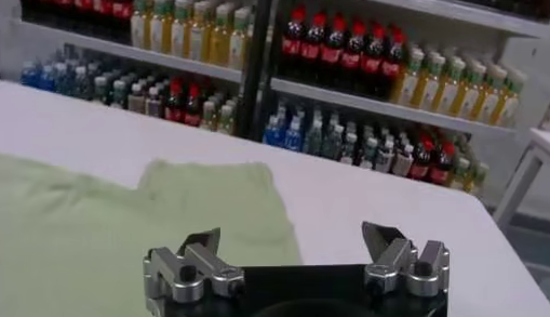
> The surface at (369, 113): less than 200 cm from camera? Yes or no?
yes
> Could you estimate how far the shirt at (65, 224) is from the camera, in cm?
around 36.1 cm
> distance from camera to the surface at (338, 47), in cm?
around 122.5 cm
